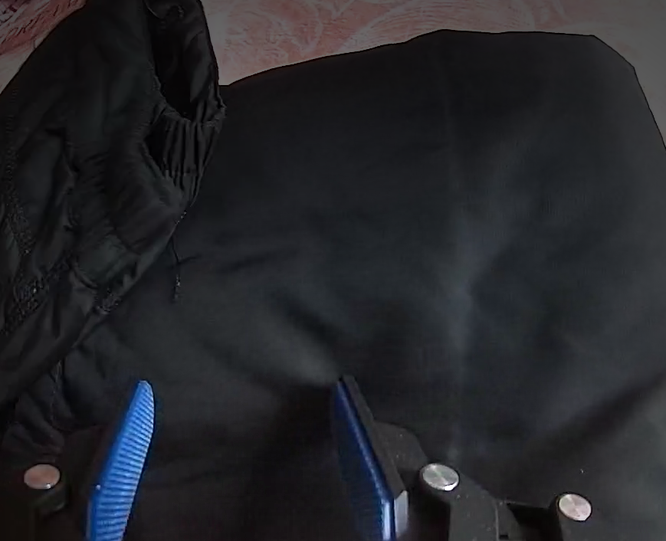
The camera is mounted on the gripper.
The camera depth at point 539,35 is 14.9cm.
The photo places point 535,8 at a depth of 22.6cm.
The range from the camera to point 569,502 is 7.2cm.
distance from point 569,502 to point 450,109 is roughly 11.6cm
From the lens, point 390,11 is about 26.3cm away.
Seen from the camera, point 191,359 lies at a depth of 13.9cm.
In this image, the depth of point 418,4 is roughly 25.7cm.
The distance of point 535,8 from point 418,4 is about 7.4cm.
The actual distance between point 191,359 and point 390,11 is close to 24.1cm.
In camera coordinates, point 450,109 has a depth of 14.2cm.
